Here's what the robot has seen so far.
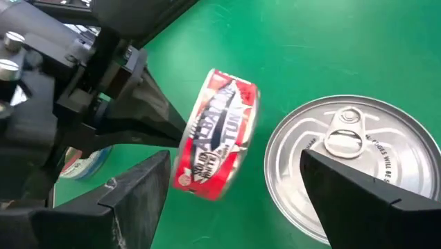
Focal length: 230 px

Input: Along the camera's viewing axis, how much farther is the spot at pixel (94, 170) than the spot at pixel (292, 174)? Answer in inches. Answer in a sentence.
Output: The distance from the camera to the spot at pixel (94, 170) minus the distance to the spot at pixel (292, 174) comes out to 4.9 in.
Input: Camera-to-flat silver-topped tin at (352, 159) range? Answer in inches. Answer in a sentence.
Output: From where the picture was taken, the flat silver-topped tin at (352, 159) is about 4.9 in away.
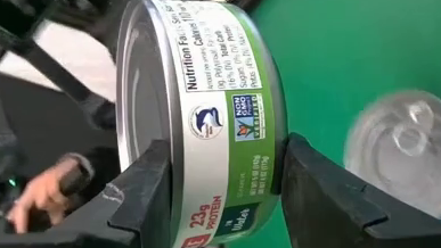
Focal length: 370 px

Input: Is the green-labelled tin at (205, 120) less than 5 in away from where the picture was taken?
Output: yes
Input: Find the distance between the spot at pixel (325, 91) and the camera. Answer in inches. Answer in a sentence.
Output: The camera sees the spot at pixel (325, 91) at a depth of 14.4 in.
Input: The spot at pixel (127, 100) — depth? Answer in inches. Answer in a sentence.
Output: Looking through the camera, the spot at pixel (127, 100) is about 5.9 in away.
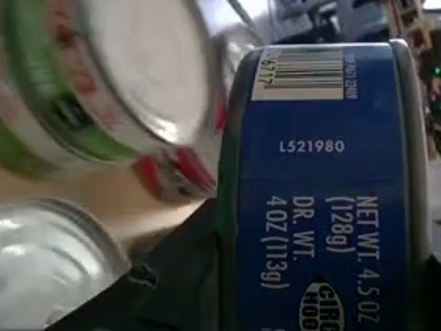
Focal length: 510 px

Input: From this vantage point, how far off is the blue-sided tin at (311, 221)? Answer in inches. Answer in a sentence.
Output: The camera is separated from the blue-sided tin at (311, 221) by 3.2 in.
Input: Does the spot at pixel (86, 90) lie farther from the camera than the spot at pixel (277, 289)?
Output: yes
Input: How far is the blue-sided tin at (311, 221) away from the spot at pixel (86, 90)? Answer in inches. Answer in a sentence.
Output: The blue-sided tin at (311, 221) and the spot at pixel (86, 90) are 4.1 in apart.
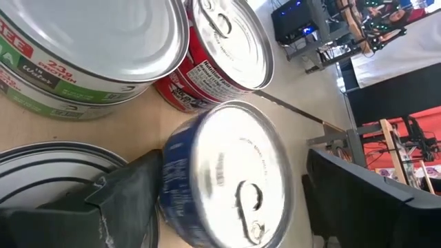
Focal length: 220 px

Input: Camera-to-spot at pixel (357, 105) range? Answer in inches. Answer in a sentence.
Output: The range from the camera to the spot at pixel (357, 105) is 168.7 in.
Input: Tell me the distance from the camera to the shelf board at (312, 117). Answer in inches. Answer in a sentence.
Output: By my estimate, the shelf board at (312, 117) is 120.0 in from the camera.
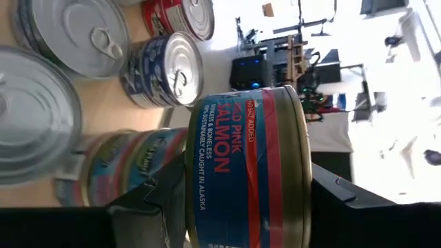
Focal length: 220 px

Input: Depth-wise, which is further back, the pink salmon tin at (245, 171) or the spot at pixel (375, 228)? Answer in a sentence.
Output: Of the pink salmon tin at (245, 171) and the spot at pixel (375, 228), the one sitting further away is the pink salmon tin at (245, 171).
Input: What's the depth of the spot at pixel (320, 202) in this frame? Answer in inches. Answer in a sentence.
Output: The spot at pixel (320, 202) appears at a camera distance of 2.8 in.
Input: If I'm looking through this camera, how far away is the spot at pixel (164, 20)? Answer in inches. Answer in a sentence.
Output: The picture puts the spot at pixel (164, 20) at a depth of 11.0 in.
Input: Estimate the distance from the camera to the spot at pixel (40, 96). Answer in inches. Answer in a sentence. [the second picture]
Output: The camera is separated from the spot at pixel (40, 96) by 93.9 in.
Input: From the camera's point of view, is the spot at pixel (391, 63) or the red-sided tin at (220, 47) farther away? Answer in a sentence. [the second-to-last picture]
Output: As for the red-sided tin at (220, 47) and the spot at pixel (391, 63), the farther away is the spot at pixel (391, 63).
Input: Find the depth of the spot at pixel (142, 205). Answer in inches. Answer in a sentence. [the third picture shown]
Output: The distance between the lens and the spot at pixel (142, 205) is 10.3 in.
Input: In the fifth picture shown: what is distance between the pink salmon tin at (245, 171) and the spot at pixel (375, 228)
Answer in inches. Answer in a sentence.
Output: The spot at pixel (375, 228) lies at a distance from the pink salmon tin at (245, 171) of about 1.5 in.
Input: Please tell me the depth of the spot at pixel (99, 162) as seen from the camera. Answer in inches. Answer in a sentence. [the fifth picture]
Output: The distance between the lens and the spot at pixel (99, 162) is 6.5 in.
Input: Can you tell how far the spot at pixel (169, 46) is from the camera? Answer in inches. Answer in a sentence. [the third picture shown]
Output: From the lens, the spot at pixel (169, 46) is about 7.7 in away.
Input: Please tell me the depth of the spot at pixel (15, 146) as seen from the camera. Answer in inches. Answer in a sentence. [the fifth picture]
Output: Looking through the camera, the spot at pixel (15, 146) is about 5.3 in away.
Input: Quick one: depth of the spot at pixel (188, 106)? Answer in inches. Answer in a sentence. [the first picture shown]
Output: From the lens, the spot at pixel (188, 106) is about 9.7 in away.
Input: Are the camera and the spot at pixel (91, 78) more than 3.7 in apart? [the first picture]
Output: yes
